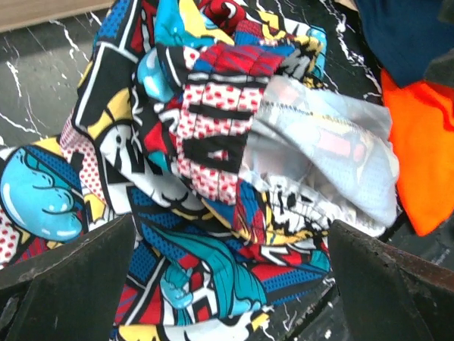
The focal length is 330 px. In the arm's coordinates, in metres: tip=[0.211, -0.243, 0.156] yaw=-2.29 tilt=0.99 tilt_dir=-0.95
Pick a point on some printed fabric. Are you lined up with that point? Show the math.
Printed fabric: at (160, 161)
Spot straight below the gripper: (186, 219)
Error right in the image ≈ -0.027 m
Error up in the image ≈ 0.034 m
Image right, in the arm's axes = (cos(yaw), sin(yaw)) = (cos(-2.29), sin(-2.29)) = (-0.659, -0.752)
Image up, in the arm's axes = (-sin(yaw), cos(yaw)) = (0.752, -0.659)
Move = error right × image right + error up × image up = -0.027 × (-0.659, -0.752) + 0.034 × (0.752, -0.659) = (0.043, -0.002) m
Goal = tip + move = (0.211, -0.243) + (0.043, -0.002) = (0.254, -0.245) m
Distance to move = √(0.043² + (-0.002)²) = 0.043 m
Lined up (within 0.02 m)? 0.043 ≥ 0.02, so no
